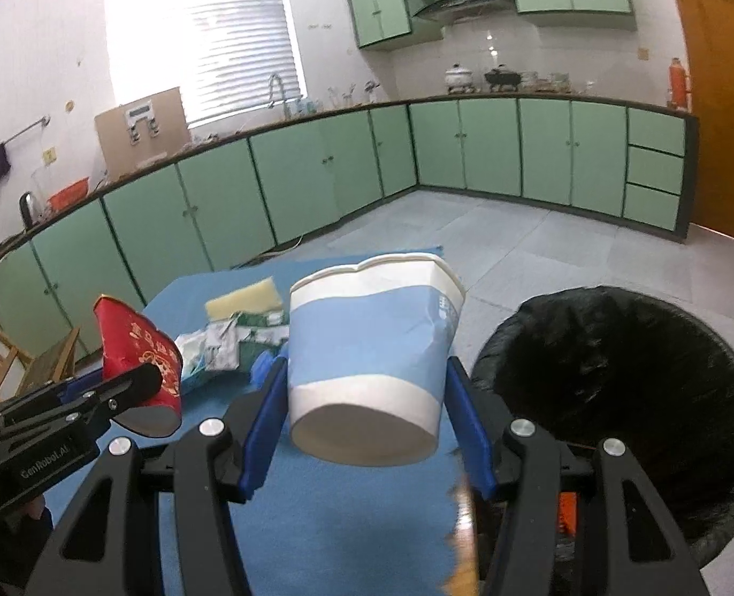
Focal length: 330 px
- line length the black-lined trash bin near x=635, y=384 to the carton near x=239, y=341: 497 mm
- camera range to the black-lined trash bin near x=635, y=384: 317 mm
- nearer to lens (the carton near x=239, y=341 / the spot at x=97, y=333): the carton near x=239, y=341
